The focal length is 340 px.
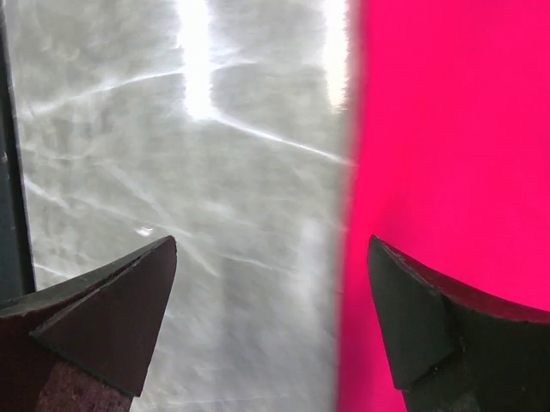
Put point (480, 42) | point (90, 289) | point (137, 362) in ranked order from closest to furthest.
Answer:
point (90, 289) → point (137, 362) → point (480, 42)

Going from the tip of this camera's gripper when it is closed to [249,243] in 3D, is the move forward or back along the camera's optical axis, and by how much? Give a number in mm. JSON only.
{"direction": "forward", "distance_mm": 58}

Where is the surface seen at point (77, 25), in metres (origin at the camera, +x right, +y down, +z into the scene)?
(-0.119, -0.104, 0.195)

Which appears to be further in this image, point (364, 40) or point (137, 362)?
point (364, 40)

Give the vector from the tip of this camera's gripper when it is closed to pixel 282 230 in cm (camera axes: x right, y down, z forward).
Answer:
(0.6, -0.3, 5.7)

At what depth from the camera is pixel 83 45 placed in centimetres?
19.6

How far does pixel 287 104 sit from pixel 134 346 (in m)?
0.146

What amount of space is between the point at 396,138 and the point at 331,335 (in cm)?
12.7

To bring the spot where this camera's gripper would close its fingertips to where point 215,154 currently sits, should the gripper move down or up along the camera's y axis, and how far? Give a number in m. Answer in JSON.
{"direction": "up", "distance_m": 0.048}

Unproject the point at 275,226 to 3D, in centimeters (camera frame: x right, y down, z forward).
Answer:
(-0.4, 1.3, 20.6)

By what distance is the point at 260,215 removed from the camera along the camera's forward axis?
20.5 cm

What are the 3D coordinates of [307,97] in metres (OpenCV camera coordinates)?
(0.015, -0.062, 0.196)

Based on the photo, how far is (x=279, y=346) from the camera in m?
0.215

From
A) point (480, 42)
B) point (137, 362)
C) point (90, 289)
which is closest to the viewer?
point (90, 289)

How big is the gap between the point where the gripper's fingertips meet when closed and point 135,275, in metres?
0.058

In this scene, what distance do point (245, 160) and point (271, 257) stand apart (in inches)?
2.41

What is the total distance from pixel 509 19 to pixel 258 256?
0.195 metres

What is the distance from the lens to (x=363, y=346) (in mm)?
211

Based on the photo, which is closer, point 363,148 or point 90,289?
point 90,289

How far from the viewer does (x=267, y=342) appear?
8.46 inches

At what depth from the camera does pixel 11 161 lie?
8.05 inches

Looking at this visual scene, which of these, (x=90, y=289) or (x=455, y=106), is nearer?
(x=90, y=289)

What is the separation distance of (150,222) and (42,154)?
3.07 inches

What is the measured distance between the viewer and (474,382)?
0.219 ft

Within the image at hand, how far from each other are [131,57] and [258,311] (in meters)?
0.171

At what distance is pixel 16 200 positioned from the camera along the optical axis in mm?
207

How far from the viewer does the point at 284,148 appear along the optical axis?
7.88 inches
